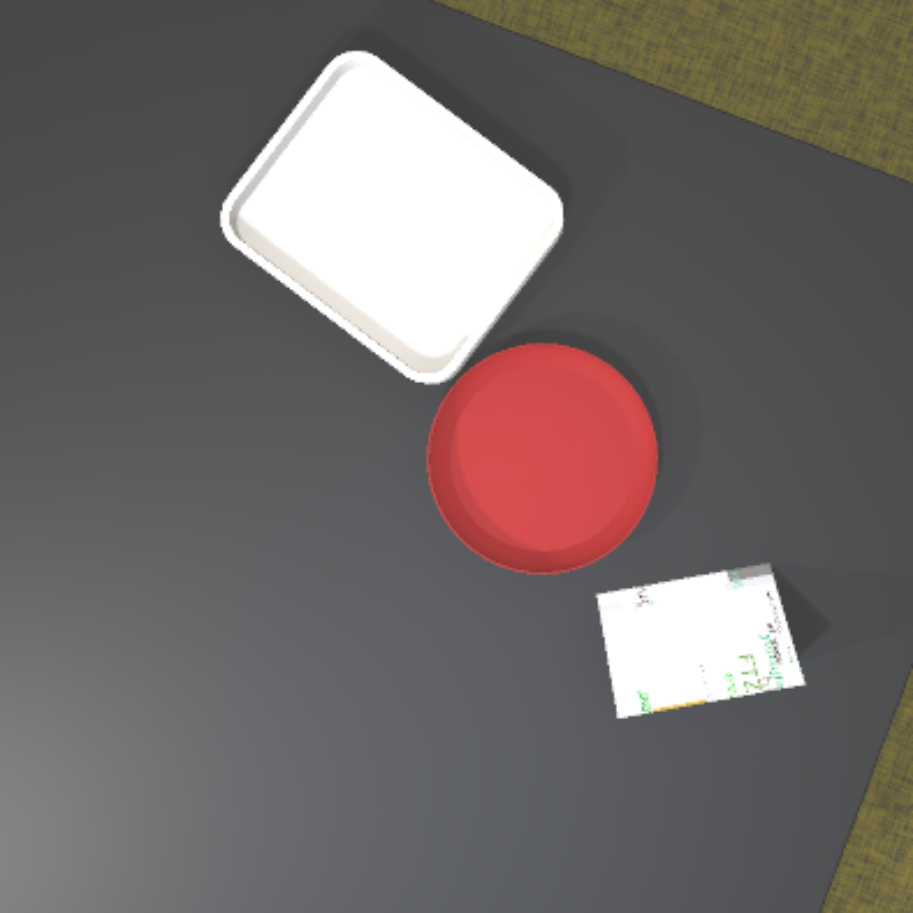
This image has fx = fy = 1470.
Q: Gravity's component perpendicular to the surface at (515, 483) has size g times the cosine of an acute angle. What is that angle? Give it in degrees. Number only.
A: 0
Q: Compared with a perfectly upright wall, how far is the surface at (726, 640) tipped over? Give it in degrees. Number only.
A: 43
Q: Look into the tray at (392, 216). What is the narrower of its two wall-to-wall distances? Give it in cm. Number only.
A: 15.5
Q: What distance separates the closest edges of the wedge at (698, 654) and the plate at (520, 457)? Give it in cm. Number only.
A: 3.0
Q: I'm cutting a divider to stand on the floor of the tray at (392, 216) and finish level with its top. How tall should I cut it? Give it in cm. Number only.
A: 2.4
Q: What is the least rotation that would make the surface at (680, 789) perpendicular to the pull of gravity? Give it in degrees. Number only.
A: 0
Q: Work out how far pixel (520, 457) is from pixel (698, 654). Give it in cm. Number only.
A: 18.7
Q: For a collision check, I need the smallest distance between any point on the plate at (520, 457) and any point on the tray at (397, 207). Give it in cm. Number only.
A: 0.6
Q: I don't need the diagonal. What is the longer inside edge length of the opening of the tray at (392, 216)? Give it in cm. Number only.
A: 19.0
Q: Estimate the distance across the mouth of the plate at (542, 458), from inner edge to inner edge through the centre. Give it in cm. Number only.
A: 16.0
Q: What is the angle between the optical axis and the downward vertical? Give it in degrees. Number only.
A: 5
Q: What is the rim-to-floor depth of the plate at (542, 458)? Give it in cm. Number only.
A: 1.4
